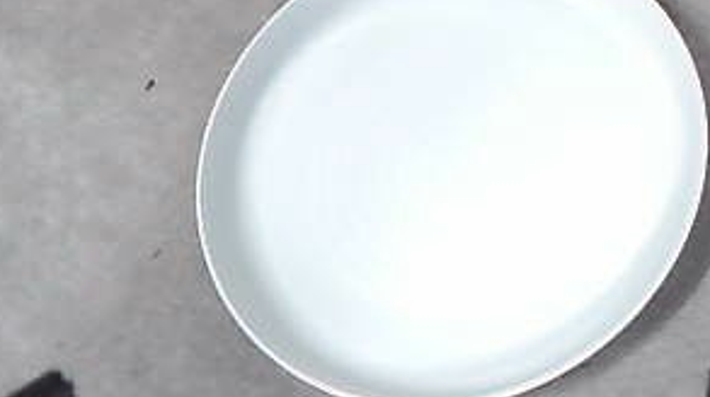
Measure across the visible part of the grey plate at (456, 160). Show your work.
True size ≈ 18.6 cm
Edges: (197, 169), (706, 169)
Apparent size = 706 - 197 = 509 px
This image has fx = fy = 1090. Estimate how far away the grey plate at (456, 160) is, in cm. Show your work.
Distance from the camera = focal length × true size / apparent size = 1090 × 18.6 / 509 = 39.8 cm
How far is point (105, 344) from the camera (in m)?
0.416
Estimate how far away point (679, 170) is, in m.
0.366
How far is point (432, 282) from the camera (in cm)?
38.2
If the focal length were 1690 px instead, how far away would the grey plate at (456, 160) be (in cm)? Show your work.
Distance from the camera = focal length × true size / apparent size = 1690 × 18.6 / 509 = 61.8 cm
